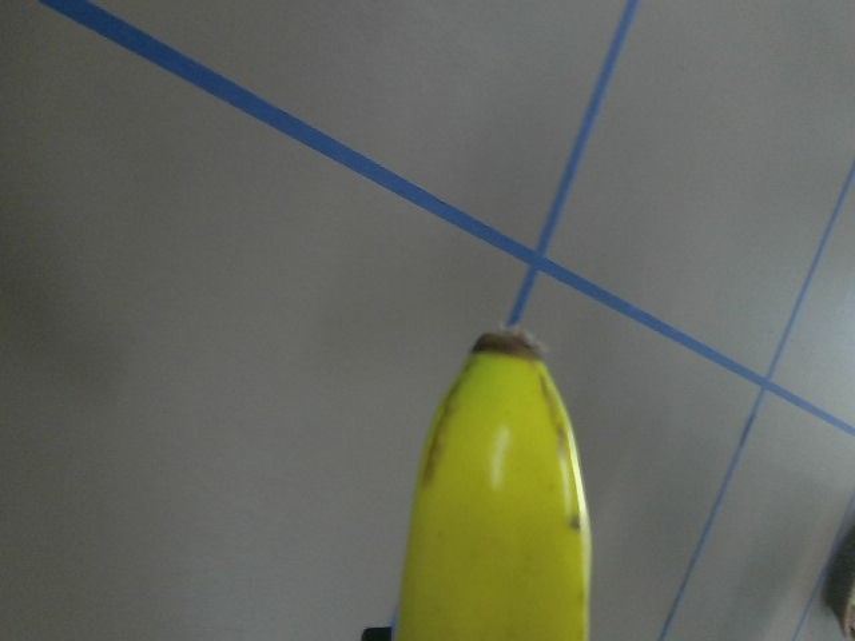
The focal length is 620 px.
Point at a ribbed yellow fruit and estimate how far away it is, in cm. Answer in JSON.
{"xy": [497, 568], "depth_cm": 10.8}
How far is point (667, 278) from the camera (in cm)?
53.4
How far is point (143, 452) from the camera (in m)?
0.324
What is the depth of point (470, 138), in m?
0.387
